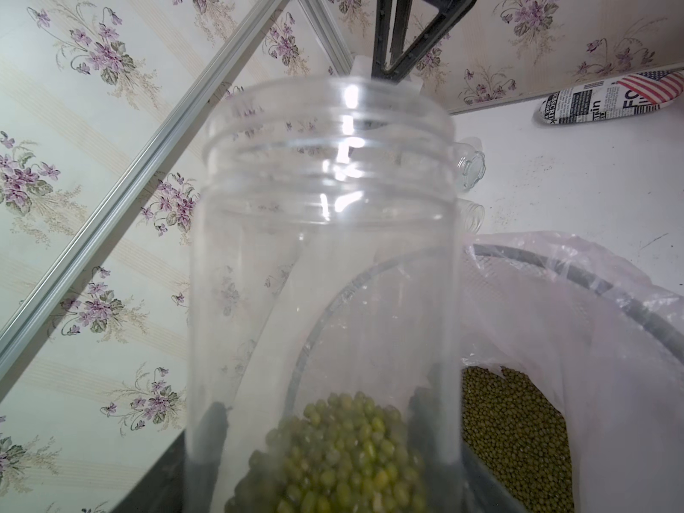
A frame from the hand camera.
Find the distance between point (x=601, y=326) and point (x=7, y=374). In cm, please.
66.7 centimetres
Range to point (x=627, y=286), in cm?
15.0 centimetres
What's the distance to point (x=514, y=449) from the camera position, in cm?
32.3 centimetres
Find the depth of point (x=7, y=374). In cm, please.
37.9 centimetres
